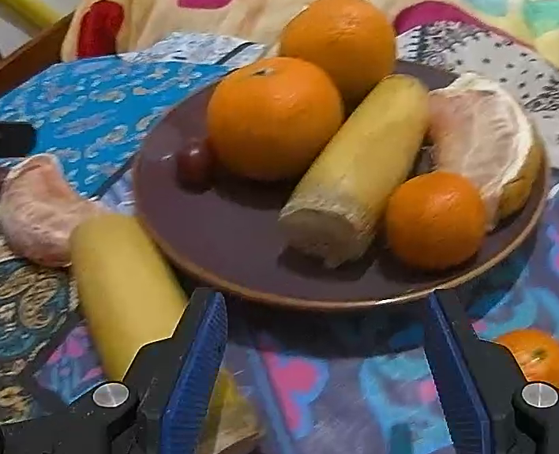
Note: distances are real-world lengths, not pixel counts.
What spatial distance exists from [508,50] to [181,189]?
1.018ft

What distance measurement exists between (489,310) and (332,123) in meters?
0.10

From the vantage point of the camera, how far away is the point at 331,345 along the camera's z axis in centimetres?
17.0

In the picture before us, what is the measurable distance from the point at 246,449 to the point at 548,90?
1.044ft

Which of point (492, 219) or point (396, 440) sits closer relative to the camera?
point (396, 440)

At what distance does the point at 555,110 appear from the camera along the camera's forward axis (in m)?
0.29

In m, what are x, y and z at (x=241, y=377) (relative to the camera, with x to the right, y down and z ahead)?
(-0.014, 0.052, 0.165)

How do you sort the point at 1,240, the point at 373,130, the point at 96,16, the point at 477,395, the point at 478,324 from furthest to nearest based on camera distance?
the point at 96,16
the point at 1,240
the point at 373,130
the point at 478,324
the point at 477,395

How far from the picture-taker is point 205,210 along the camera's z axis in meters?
0.22

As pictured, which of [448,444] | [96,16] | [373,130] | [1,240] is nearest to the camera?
[448,444]

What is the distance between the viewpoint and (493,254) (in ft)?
0.53

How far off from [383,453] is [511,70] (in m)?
0.34

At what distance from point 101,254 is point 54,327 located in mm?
46

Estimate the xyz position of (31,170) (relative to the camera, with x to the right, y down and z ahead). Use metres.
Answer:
(-0.136, -0.028, 0.242)

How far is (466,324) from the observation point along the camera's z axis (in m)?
0.10

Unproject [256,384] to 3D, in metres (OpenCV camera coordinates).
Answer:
(-0.009, 0.054, 0.162)

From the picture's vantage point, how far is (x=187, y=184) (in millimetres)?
230

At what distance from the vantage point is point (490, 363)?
0.08 meters

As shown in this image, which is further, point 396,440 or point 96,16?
point 96,16

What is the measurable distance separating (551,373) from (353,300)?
0.224ft

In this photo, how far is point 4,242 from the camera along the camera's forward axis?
0.747ft

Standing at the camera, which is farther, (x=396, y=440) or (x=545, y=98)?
(x=545, y=98)

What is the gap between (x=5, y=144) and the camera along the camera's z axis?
0.22 meters
